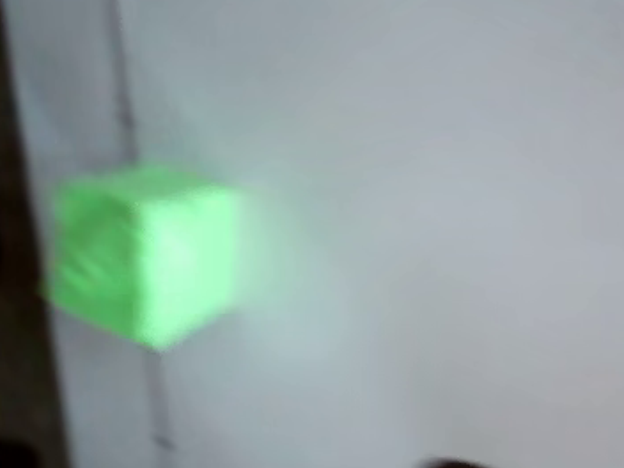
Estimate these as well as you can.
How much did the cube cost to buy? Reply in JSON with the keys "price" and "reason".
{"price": null, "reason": "The photo doesn't show what it cost, so I can't tell."}
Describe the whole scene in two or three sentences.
A bright green cube sits toward the left of a pale, greyish-white surface, with a faint green tint on the surface beside it. A thin dark line runs down the surface near the cube, and a dark strip lies along the left edge. The picture is blurry, and a small part of something dark shows at the bottom edge.
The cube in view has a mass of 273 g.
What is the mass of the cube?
273 g
distance from camera to the block at x=148, y=254?
135 mm
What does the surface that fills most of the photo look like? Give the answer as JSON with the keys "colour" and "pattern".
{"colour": "pale greyish white", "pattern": "mostly plain, with a thin dark line running down the left side"}
